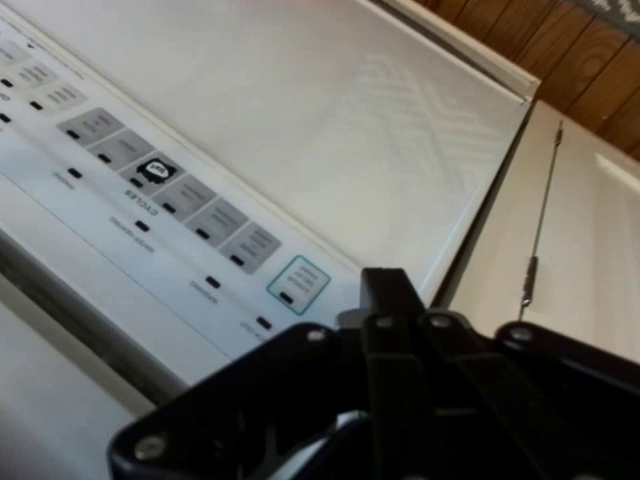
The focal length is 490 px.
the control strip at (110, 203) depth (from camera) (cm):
19.0
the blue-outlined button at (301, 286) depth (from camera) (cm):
20.0
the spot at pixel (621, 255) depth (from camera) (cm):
44.4
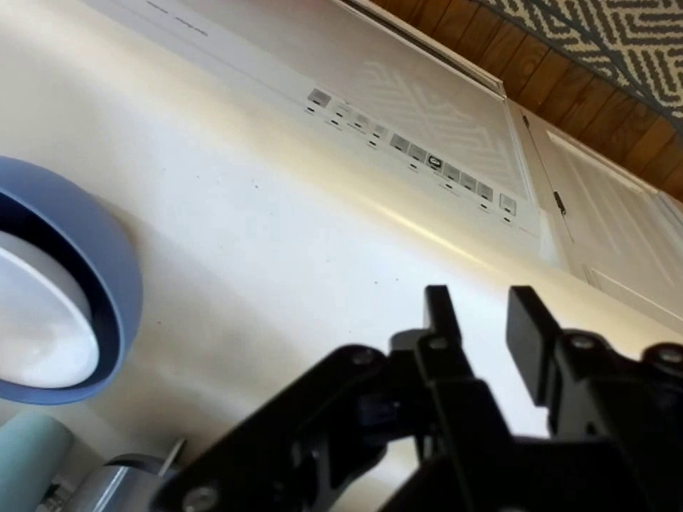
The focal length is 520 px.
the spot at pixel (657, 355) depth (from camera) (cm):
11.4
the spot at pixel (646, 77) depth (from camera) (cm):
106.3
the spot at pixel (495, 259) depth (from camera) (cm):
33.6
